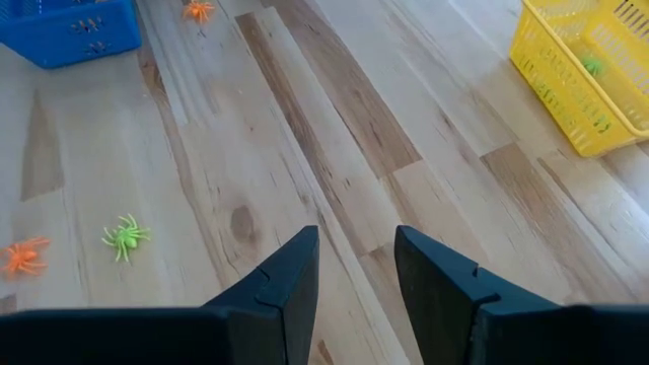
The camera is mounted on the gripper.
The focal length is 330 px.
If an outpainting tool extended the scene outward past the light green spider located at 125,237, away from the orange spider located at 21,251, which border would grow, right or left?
right
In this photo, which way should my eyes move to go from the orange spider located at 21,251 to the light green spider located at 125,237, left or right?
right
